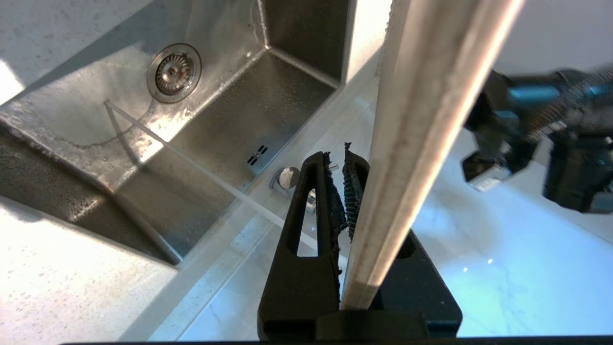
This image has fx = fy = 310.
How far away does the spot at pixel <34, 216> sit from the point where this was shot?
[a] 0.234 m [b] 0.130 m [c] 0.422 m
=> [a]
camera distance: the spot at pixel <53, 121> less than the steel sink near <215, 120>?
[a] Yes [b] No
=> [a]
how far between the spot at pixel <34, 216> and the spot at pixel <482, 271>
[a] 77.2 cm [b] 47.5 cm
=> [a]
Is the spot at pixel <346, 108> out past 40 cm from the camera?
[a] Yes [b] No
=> [a]
